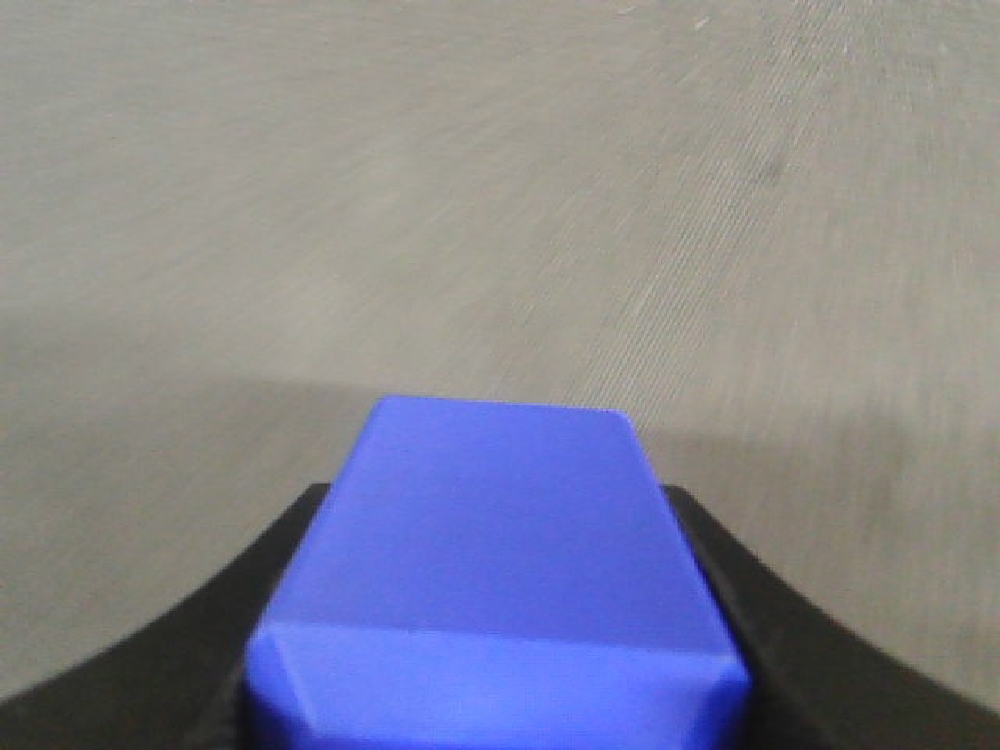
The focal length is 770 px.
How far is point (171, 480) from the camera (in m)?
0.26
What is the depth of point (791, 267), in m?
0.24
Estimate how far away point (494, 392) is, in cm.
24.7
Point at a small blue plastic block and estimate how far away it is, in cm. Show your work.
Position in the image: (494, 589)
Edge pixels: (286, 573), (699, 573)
Span in pixels = 699 - 286 = 413 px
Real span ≈ 4.5 cm
Depth = focal length · real span / span in pixels = 770 · 4.5 / 413 = 8.4 cm
